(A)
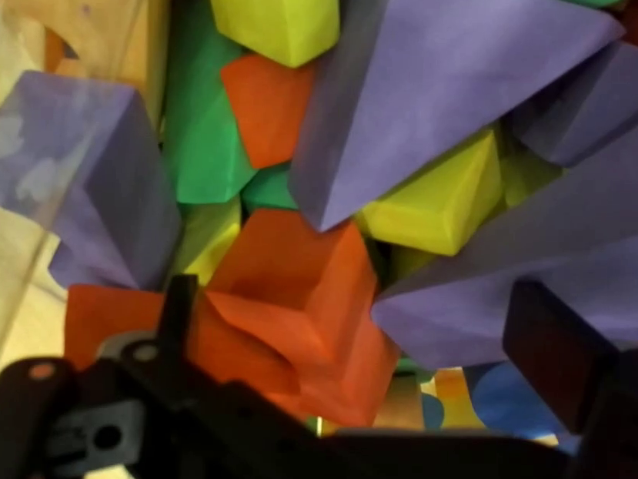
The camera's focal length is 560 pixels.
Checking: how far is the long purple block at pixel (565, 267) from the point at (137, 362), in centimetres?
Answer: Approx. 11.0 cm
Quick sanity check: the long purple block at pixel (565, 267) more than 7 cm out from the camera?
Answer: Yes
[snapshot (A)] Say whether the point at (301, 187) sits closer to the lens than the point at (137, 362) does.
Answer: No
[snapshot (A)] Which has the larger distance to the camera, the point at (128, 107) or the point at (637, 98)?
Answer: The point at (637, 98)
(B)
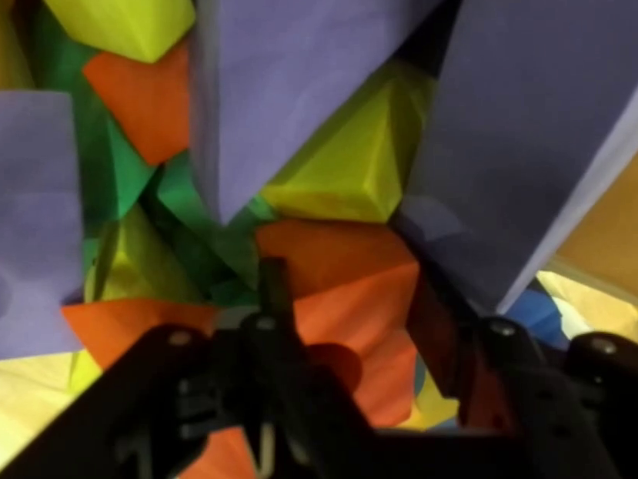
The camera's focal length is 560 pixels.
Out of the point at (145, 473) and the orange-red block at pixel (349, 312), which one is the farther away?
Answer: The orange-red block at pixel (349, 312)
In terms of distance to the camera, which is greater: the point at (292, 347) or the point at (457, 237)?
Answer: The point at (457, 237)
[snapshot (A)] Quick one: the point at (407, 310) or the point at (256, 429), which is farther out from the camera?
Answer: The point at (407, 310)
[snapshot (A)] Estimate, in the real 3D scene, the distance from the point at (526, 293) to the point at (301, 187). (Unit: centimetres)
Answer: Approx. 7.0 cm
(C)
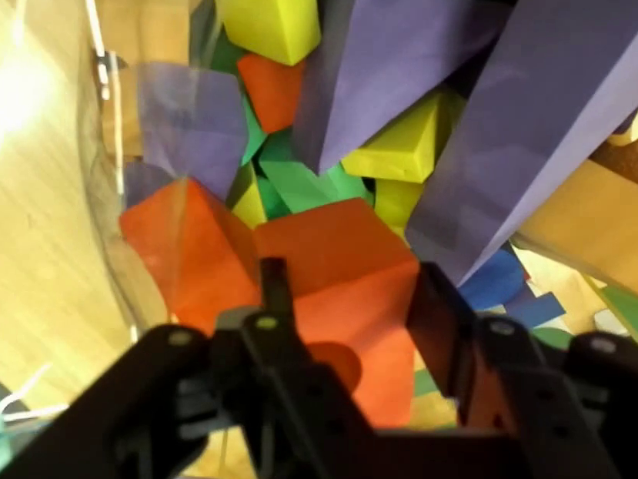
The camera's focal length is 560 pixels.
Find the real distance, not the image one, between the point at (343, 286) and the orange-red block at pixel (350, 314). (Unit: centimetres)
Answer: Approx. 1.0 cm
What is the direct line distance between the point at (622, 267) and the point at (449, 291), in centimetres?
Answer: Approx. 11.1 cm
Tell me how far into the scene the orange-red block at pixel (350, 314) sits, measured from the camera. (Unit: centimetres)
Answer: Approx. 15.9 cm
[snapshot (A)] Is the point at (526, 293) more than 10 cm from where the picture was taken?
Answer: Yes
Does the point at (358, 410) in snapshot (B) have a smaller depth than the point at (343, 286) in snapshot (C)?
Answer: Yes
